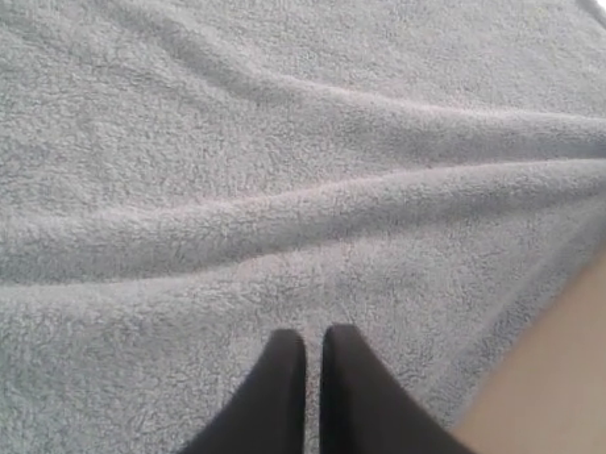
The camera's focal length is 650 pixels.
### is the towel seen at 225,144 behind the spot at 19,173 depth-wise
Yes

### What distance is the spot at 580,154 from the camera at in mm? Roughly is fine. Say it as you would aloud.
Four hundred fifty-six millimetres

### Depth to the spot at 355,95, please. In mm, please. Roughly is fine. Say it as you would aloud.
Three hundred eighty-nine millimetres

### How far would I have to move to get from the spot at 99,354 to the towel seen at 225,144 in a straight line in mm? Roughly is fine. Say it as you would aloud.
One hundred twenty-nine millimetres

